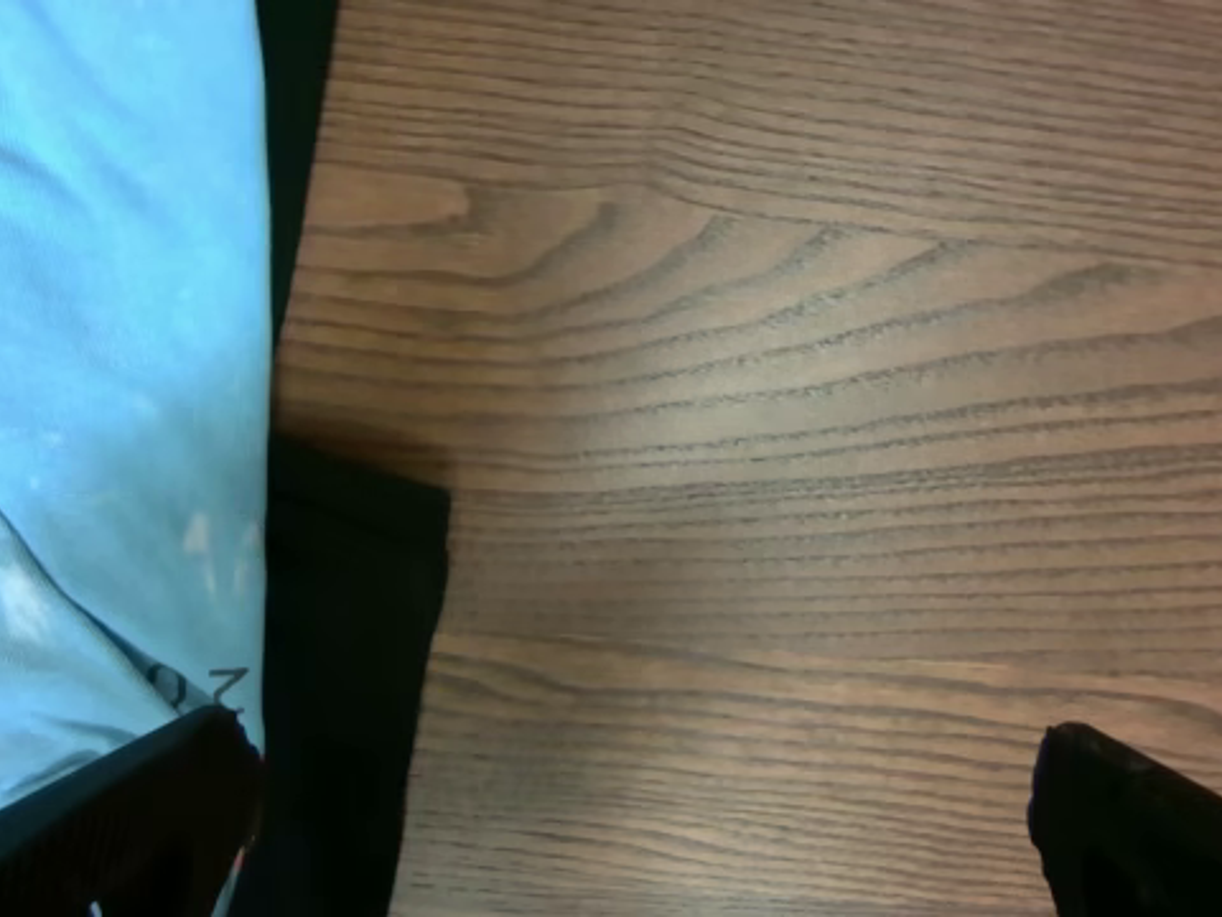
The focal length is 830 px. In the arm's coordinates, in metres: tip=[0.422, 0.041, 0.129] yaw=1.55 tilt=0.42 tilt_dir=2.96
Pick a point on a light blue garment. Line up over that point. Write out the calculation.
Light blue garment: at (49, 187)
Spot straight below the gripper: (606, 564)
Error right in the image ≈ -0.140 m
Error up in the image ≈ 0.096 m
Image right, in the arm's axes = (cos(yaw), sin(yaw)) = (cos(1.55), sin(1.55)) = (0.021, 1.000)
Image up, in the arm's axes = (-sin(yaw), cos(yaw)) = (-1.000, 0.021)
Move = error right × image right + error up × image up = -0.140 × (0.021, 1.000) + 0.096 × (-1.000, 0.021) = (-0.099, -0.138) m
Target = tip + move = (0.422, 0.041) + (-0.099, -0.138) = (0.323, -0.097) m
Length of the move = √((-0.099)² + (-0.138)²) = 0.170 m
Lined up already (within 0.02 m)? 0.170 ≥ 0.02, so no
